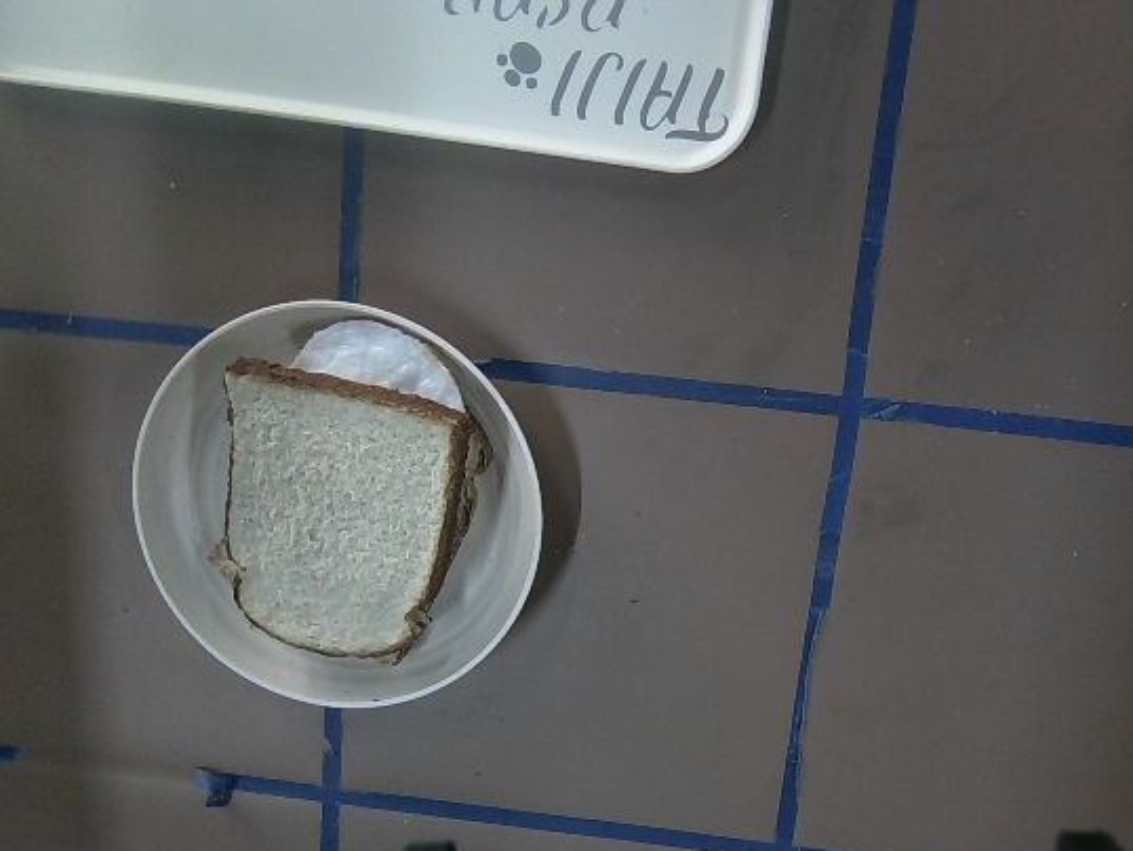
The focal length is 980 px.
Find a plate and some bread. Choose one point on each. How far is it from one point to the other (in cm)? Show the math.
Plate: pixel (180, 479), depth ~ 48.6 cm
Bread: pixel (348, 510), depth ~ 46.3 cm
Difference across the image ~ 9.3 cm
Depth difference = 48.6 - 46.3 = 2.3 cm
Distance = sqrt(difference across the image**2 + depth difference**2) = sqrt(9.3**2 + 2.3**2) = 9.6 cm
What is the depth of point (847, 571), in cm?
48.8
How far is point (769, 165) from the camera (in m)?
0.450
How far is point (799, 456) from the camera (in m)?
0.477
